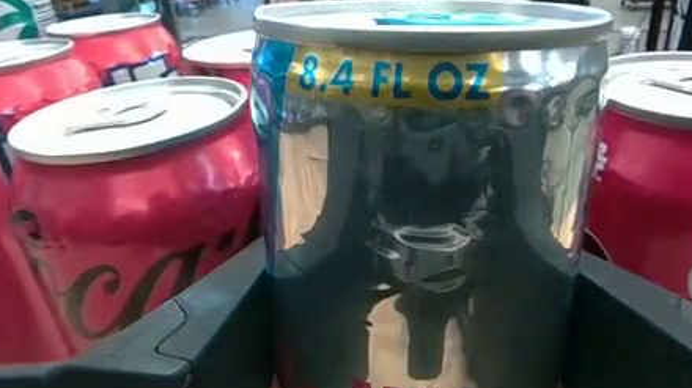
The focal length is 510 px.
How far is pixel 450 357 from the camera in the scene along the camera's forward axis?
7.3 cm

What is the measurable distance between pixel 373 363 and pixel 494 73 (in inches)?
1.75

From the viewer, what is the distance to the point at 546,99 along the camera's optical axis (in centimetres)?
6.1

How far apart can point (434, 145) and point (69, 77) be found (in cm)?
19.2

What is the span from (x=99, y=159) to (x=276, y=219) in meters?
0.05

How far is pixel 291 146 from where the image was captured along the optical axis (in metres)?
0.07

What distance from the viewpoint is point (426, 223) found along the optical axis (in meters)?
0.07

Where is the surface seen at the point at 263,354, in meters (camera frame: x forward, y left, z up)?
(0.088, 0.014, -0.027)

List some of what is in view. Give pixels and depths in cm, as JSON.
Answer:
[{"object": "silver can", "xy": [428, 211], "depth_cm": 6.5}]

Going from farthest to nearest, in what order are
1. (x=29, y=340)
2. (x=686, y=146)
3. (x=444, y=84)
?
(x=29, y=340) > (x=686, y=146) > (x=444, y=84)

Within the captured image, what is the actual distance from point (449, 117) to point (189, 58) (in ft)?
0.43

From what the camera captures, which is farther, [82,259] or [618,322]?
[82,259]

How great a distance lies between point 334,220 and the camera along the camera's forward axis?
0.07 m

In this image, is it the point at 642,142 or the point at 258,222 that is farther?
the point at 258,222

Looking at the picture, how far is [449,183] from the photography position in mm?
64

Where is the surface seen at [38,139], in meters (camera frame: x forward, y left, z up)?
(0.114, 0.067, 0.012)

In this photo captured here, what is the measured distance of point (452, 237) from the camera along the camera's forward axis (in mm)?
66

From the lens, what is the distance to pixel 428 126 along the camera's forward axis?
61 mm
